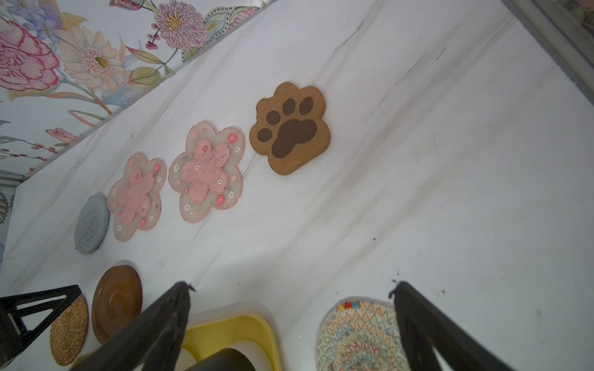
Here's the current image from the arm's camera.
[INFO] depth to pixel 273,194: 10.9 inches.
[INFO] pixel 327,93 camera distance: 11.0 inches.
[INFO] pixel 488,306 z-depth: 6.9 inches.
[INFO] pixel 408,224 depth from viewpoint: 8.3 inches.
